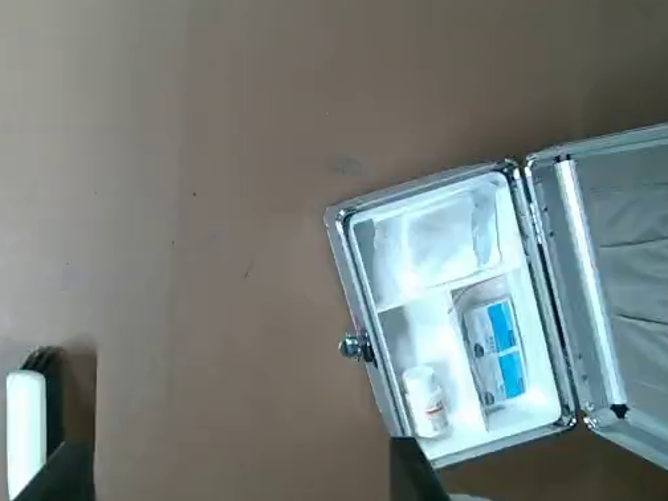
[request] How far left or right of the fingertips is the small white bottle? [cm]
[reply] 14.6 right
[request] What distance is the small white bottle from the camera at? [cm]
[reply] 46.4
